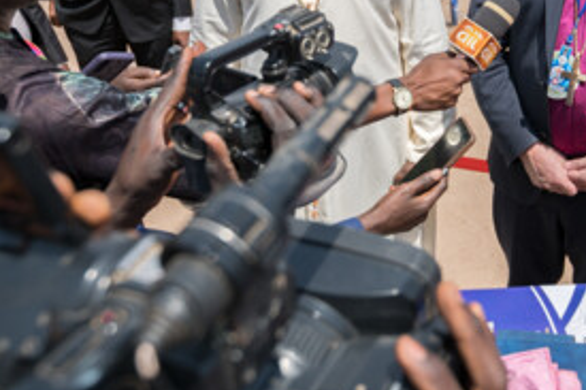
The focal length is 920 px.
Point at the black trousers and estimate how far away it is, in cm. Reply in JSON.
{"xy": [567, 239], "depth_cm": 212.2}
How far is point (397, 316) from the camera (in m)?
0.82
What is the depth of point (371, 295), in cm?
81.9
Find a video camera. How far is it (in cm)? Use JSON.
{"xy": [233, 86], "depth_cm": 122.5}
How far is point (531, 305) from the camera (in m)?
1.86
